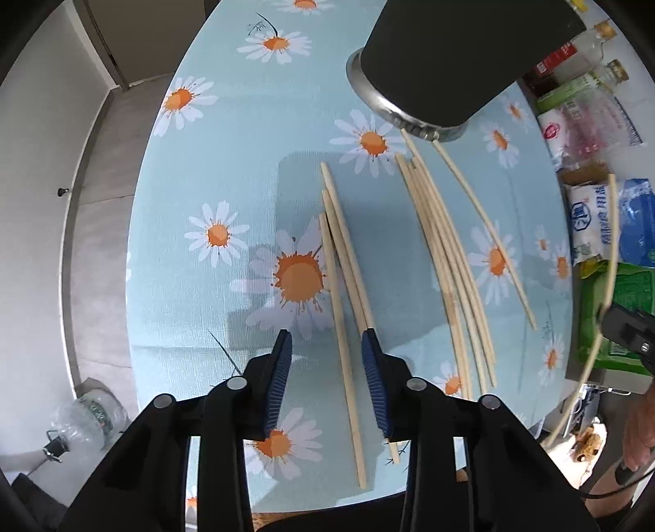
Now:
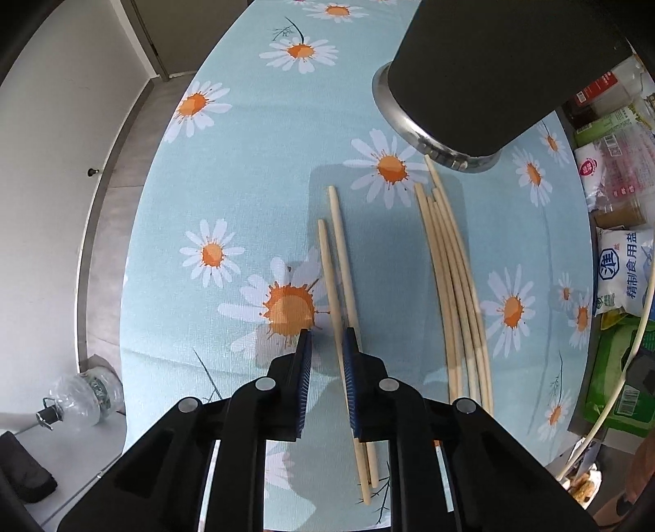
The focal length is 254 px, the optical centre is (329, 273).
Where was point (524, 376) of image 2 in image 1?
[516, 321]
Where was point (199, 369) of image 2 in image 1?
[217, 350]
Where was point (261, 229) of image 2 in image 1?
[263, 206]
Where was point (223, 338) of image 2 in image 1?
[238, 314]
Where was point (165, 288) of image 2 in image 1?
[173, 275]
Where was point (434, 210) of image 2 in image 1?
[416, 176]
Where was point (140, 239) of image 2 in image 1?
[140, 231]
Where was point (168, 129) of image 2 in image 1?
[156, 125]
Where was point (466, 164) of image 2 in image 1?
[437, 134]
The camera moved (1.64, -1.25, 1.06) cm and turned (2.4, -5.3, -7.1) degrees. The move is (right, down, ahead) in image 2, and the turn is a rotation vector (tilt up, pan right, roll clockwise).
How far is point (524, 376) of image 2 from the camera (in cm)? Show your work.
In image 1: (516, 321)
Lens distortion: too large to triangulate
Depth: about 14.7 cm
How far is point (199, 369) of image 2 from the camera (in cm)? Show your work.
In image 1: (217, 350)
Lens distortion: too large to triangulate
Depth: about 12.2 cm
